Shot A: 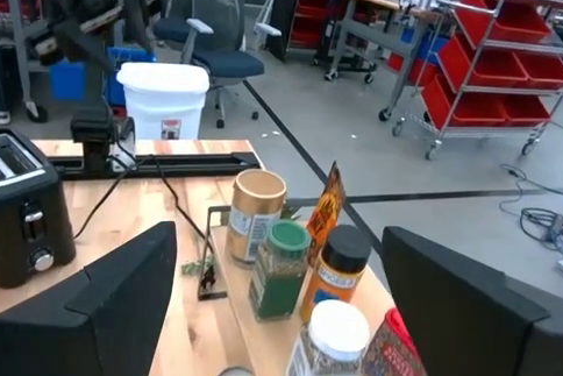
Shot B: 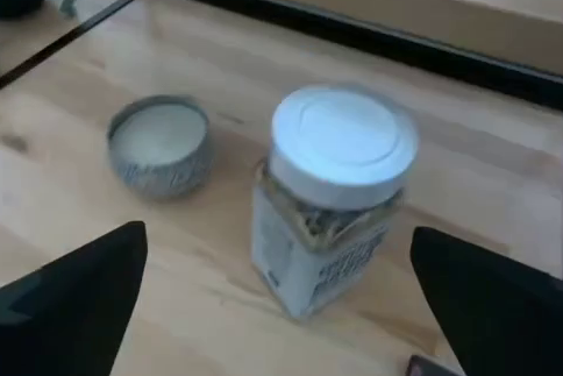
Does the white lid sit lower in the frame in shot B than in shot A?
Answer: no
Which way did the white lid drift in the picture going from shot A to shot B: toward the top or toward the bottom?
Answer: toward the top
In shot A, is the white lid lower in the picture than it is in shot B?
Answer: yes
